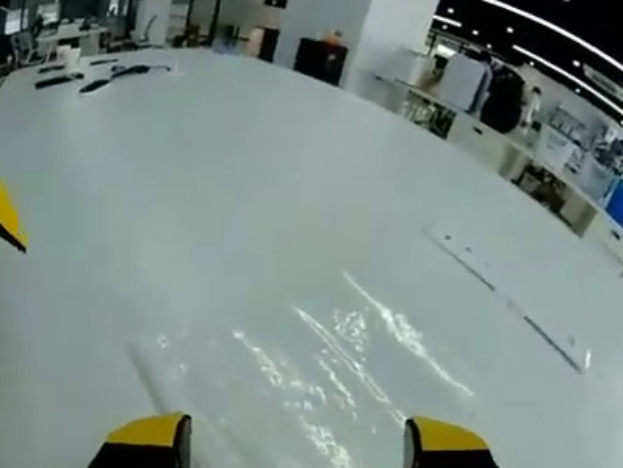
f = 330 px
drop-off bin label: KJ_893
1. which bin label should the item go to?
It should go to the bin labelled KJ_893.
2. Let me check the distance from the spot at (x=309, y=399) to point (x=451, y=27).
I get 694.6 cm.
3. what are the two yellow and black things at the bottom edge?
The gripper's finger tips
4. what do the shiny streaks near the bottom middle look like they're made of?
They look like clear plastic, possibly a film or bag, though it could partly be glare.
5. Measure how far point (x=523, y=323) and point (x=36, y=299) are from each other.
53.2 cm or so.
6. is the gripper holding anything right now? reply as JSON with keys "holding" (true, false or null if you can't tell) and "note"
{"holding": null, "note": "fingers are apart with shiny, clear-looking material between them, can't tell if they touch it"}
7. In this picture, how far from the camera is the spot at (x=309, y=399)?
It's roughly 21.2 cm from the lens.
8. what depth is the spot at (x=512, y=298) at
Around 39.6 cm.
